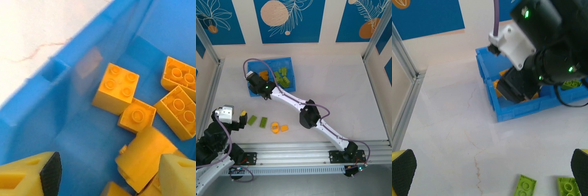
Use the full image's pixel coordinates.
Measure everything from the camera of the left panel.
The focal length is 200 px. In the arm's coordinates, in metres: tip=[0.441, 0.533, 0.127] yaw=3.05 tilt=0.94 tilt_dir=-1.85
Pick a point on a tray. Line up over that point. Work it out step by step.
Tray: pixel (189, 8)
Where the gripper would land: (81, 173)
Gap right in the picture ≈ 0.090 m
Gap up in the picture ≈ 0.152 m
Picture right, in the arm's axes = (cos(yaw), sin(yaw)) = (cos(3.05), sin(3.05)) = (-0.996, 0.091)
Picture up, in the arm's axes = (-sin(yaw), cos(yaw)) = (-0.091, -0.996)
Move = gap right × picture right + gap up × picture up = 0.090 × (-0.996, 0.091) + 0.152 × (-0.091, -0.996) = (-0.103, -0.143) m
New position = tip + move = (0.441, 0.533) + (-0.103, -0.143) = (0.338, 0.390) m
Length of the move = √((-0.103)² + (-0.143)²) = 0.176 m
Lined up before moving (within 0.02 m)? 0.176 ≥ 0.02, so no
